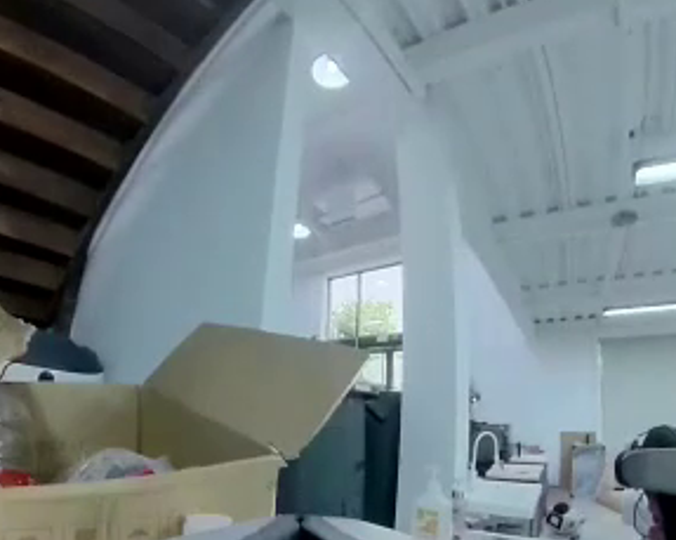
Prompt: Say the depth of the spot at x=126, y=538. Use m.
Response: The distance between the lens and the spot at x=126, y=538 is 0.27 m.

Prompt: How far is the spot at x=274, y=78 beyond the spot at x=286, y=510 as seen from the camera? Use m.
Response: The spot at x=274, y=78 is more remote from the camera than the spot at x=286, y=510 by 0.34 m.

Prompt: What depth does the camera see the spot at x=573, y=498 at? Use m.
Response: Along the camera's viewing axis, the spot at x=573, y=498 is 3.91 m out.

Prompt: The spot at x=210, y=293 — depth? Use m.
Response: The distance from the camera to the spot at x=210, y=293 comes out to 1.02 m.

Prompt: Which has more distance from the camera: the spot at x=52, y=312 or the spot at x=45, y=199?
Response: Comparing the spot at x=52, y=312 and the spot at x=45, y=199, the more distant object is the spot at x=52, y=312.

